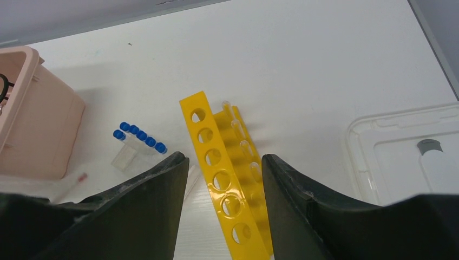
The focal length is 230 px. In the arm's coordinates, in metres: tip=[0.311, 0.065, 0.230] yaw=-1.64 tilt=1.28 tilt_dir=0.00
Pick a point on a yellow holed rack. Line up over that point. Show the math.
Yellow holed rack: pixel (228, 157)
Where the gripper would land: (252, 193)
Offset right in the picture ≈ -0.025 m
Offset up in the picture ≈ 0.040 m
Picture right, in the arm's axes = (cos(yaw), sin(yaw)) = (cos(-1.64), sin(-1.64)) = (-0.069, -0.998)
Picture up, in the arm's axes = (-sin(yaw), cos(yaw)) = (0.998, -0.069)
Move = offset right × picture right + offset up × picture up = -0.025 × (-0.069, -0.998) + 0.040 × (0.998, -0.069) = (0.042, 0.022) m
New position = tip + move = (0.311, 0.065) + (0.042, 0.022) = (0.353, 0.087) m
Length of the move = √(0.042² + 0.022²) = 0.047 m
Lined up before the move (within 0.02 m)? 0.047 ≥ 0.02, so no
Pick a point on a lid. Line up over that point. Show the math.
Lid: pixel (402, 143)
Where the gripper would land: (252, 193)
Offset right in the picture ≈ 0.216 m
Offset up in the picture ≈ 0.073 m
Picture right, in the arm's axes = (cos(yaw), sin(yaw)) = (cos(-1.64), sin(-1.64)) = (-0.069, -0.998)
Picture up, in the arm's axes = (-sin(yaw), cos(yaw)) = (0.998, -0.069)
Move = offset right × picture right + offset up × picture up = 0.216 × (-0.069, -0.998) + 0.073 × (0.998, -0.069) = (0.058, -0.221) m
New position = tip + move = (0.311, 0.065) + (0.058, -0.221) = (0.369, -0.156) m
Length of the move = √(0.058² + (-0.221)²) = 0.228 m
Lined up before the move (within 0.02 m)? 0.228 ≥ 0.02, so no
